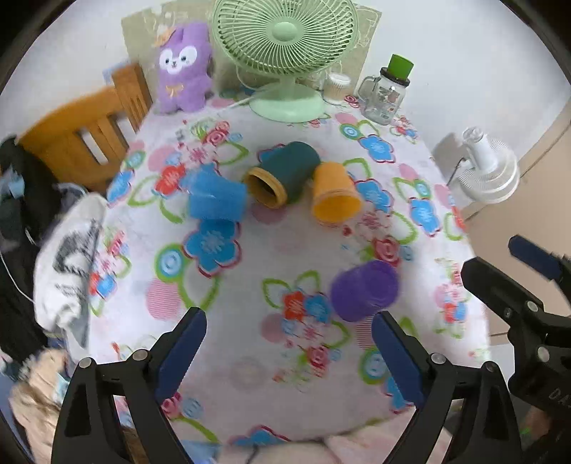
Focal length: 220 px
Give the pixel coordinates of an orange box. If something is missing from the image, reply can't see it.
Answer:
can't see it
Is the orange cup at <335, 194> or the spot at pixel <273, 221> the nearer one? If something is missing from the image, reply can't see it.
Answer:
orange cup at <335, 194>
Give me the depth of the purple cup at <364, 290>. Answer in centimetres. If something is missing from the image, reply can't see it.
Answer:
20.9
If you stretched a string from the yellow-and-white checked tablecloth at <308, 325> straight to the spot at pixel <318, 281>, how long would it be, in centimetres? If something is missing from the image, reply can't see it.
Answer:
can't see it
